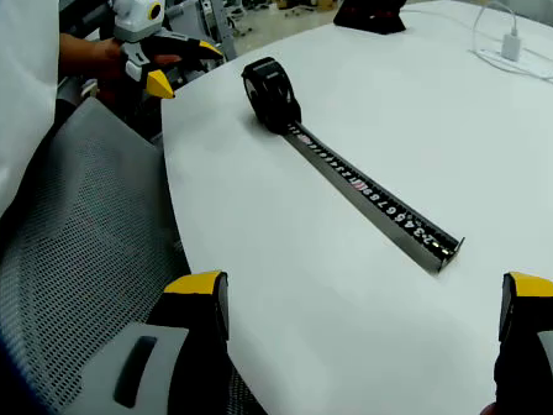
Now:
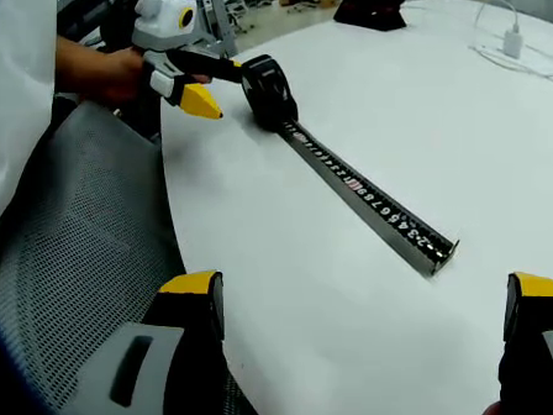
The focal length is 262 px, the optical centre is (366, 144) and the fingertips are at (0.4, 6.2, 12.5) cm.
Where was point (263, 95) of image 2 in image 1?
[267, 98]
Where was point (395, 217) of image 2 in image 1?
[401, 217]
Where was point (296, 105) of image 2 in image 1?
[300, 108]
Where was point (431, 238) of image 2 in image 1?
[437, 236]
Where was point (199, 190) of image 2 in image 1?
[201, 190]
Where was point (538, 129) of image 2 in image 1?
[538, 131]
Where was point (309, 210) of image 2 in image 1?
[315, 210]
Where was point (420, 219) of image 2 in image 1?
[425, 218]
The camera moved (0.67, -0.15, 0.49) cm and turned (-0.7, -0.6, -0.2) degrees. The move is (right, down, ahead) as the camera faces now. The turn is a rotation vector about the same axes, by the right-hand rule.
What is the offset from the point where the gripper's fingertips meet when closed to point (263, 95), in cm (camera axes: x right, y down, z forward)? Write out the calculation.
Match in image 1: (267, 98)
Lens distortion: small
Corrected for the turn = (267, 98) rotated by (0.7, 0.6, 0.2) degrees = (270, 95)
Disparity in x = 270 - 263 = 7 px, too small to triangulate
Depth ≈ 28.9 cm
Right of the camera ≈ -12.1 cm
Down from the camera ≈ -5.8 cm
From the fingertips = (right, down, depth) - fingertips = (-12.1, -5.8, 28.9) - (0.4, 6.2, 12.5) = (-12.5, -12.0, 16.4) cm
Between the fingers? no
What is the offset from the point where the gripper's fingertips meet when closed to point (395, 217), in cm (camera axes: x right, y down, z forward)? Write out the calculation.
Match in image 1: (401, 217)
Lens distortion: small
Corrected for the turn = (401, 217) rotated by (0.7, 0.6, 0.2) degrees = (403, 214)
Disparity in x = 403 - 395 = 8 px, too small to triangulate
Depth ≈ 18.8 cm
Right of the camera ≈ 2.2 cm
Down from the camera ≈ 5.4 cm
From the fingertips = (right, down, depth) - fingertips = (2.2, 5.4, 18.8) - (0.4, 6.2, 12.5) = (1.8, -0.8, 6.3) cm
Between the fingers? no
